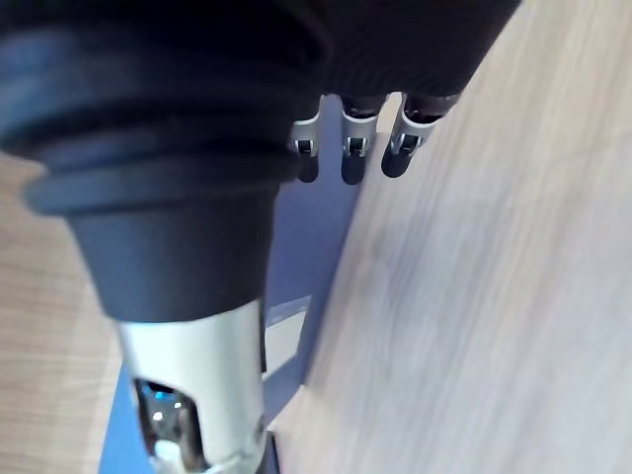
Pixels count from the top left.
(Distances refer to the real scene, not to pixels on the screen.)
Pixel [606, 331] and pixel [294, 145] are 15 cm apart.
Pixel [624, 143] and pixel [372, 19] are 12 cm apart.
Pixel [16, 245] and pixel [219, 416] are 44 cm apart.
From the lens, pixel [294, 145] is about 14 cm away.
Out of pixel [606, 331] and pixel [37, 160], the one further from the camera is pixel [606, 331].
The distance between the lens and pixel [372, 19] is 6 cm.
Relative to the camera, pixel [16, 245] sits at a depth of 35 cm.
